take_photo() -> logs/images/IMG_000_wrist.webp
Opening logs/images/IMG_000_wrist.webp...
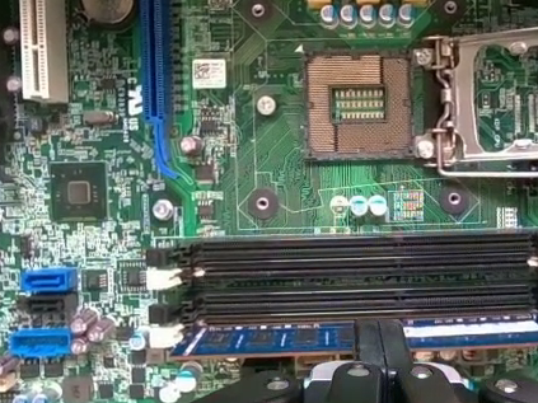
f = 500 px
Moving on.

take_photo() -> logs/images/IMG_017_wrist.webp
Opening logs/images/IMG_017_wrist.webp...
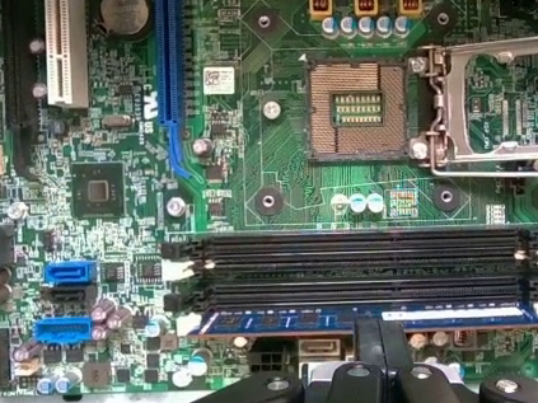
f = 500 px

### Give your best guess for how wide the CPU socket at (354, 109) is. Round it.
0.04 m

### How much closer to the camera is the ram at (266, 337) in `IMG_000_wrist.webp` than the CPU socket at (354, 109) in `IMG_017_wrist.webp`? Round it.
0.04 m

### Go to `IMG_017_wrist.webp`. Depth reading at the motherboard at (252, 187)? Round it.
0.21 m

